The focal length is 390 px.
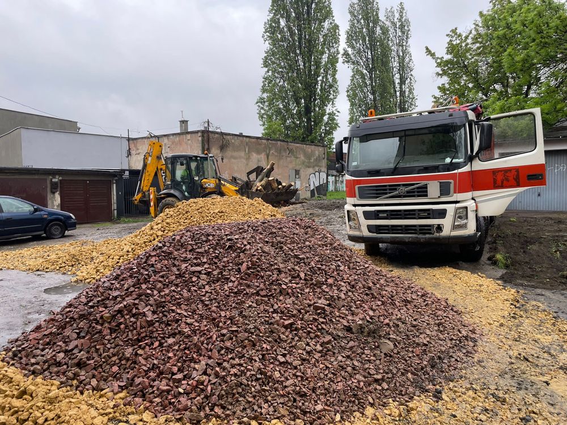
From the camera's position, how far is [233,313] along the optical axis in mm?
3857

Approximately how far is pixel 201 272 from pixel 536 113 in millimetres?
6808

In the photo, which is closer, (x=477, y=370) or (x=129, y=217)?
(x=477, y=370)

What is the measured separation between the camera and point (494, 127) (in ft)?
25.3

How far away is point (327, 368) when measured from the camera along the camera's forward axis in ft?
11.4

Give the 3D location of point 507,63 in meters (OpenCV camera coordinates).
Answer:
(8.37, -5.56, 14.52)

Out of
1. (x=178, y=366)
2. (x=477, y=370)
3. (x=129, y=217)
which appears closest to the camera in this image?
(x=178, y=366)

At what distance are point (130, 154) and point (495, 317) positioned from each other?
27067mm

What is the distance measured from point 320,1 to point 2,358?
3429 cm

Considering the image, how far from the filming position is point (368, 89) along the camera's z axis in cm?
3519

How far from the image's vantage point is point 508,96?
16.7m

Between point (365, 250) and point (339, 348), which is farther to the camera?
point (365, 250)

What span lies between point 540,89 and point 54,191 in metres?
22.0

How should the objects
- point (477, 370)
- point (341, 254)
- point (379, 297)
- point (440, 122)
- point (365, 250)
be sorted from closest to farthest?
1. point (477, 370)
2. point (379, 297)
3. point (341, 254)
4. point (440, 122)
5. point (365, 250)

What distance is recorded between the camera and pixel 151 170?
16.2 meters

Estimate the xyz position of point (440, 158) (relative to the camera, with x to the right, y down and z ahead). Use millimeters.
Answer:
(2924, -1006, 7227)

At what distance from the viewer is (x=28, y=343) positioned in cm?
382

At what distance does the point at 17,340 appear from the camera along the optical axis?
402cm

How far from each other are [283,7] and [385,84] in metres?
10.8

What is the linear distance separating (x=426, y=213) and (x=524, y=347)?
3169 millimetres

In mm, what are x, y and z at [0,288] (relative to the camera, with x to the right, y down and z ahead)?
(-5307, 1432, 7301)

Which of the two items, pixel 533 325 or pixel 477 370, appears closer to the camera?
pixel 477 370

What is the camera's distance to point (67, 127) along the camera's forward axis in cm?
4022
